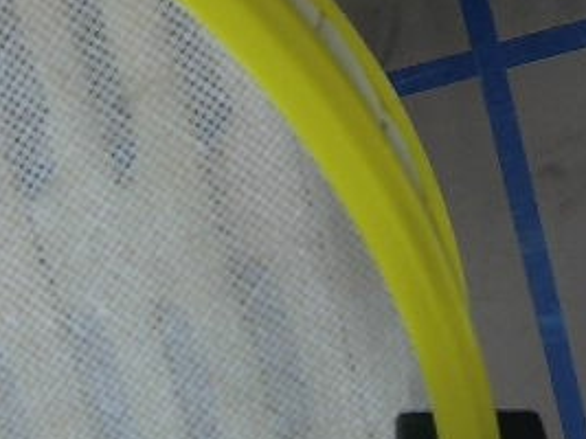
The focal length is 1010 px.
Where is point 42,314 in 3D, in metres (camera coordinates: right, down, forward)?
(-0.037, 0.014, 0.160)

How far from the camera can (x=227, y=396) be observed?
0.16m

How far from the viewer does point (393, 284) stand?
0.12m

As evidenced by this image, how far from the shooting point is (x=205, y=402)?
16.3cm

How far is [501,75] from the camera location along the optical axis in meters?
0.35

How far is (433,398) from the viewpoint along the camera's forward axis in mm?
122

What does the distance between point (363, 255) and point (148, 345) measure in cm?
3.8

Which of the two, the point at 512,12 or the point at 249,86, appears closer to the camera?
the point at 249,86

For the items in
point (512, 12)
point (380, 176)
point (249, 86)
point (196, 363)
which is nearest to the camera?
point (380, 176)

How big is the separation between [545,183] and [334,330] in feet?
0.76

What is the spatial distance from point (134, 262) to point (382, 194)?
0.05 m

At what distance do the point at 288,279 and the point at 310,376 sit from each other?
0.053 feet

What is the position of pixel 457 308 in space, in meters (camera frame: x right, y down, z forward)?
(0.019, 0.010, 0.119)

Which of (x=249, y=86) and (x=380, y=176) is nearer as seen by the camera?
(x=380, y=176)

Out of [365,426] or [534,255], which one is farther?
[534,255]

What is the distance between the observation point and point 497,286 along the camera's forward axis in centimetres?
38.0

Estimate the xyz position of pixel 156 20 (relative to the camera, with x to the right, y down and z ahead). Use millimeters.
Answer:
(-19, -27, 140)

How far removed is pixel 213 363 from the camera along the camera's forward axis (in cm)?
16.1

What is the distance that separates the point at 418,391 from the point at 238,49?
65mm

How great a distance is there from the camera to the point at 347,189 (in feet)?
0.38

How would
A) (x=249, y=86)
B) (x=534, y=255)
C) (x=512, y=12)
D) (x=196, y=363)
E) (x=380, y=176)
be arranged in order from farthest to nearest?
(x=534, y=255)
(x=512, y=12)
(x=196, y=363)
(x=249, y=86)
(x=380, y=176)

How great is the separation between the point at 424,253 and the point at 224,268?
0.04 m

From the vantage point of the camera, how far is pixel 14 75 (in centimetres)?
14.7
